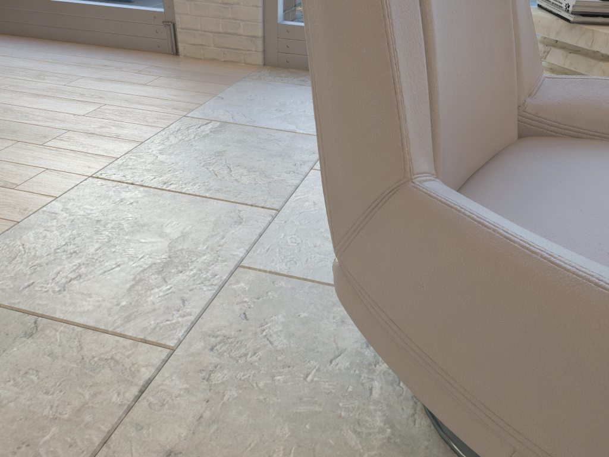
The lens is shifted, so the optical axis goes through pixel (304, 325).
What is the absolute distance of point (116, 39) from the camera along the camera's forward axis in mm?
3243

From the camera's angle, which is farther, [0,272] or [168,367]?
[0,272]

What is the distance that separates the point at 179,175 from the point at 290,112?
837 millimetres

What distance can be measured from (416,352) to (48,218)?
1.34m

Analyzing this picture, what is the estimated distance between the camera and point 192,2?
116 inches

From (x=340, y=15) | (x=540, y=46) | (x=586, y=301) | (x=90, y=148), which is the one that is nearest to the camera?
(x=586, y=301)

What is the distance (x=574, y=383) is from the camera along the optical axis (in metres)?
0.51

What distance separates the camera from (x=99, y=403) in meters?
1.02

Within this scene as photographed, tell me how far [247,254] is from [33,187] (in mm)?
830

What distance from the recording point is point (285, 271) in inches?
55.0

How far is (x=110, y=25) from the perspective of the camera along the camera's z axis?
320 centimetres

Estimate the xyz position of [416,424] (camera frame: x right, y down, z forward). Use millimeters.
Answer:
(217, 192, 1005)

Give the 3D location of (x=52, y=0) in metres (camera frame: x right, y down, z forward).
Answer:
(-1.57, -2.01, 3.21)

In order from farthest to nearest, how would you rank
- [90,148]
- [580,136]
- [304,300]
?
[90,148] → [304,300] → [580,136]

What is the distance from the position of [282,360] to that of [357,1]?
2.30 ft

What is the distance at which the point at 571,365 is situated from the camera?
504mm

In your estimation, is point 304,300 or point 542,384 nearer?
point 542,384

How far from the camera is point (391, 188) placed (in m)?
0.66

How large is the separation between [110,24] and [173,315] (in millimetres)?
2825

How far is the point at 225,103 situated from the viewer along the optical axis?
249 centimetres

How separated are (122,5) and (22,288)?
8.74 ft

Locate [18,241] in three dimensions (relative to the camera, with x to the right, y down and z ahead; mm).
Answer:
(-808, -235, 1462)
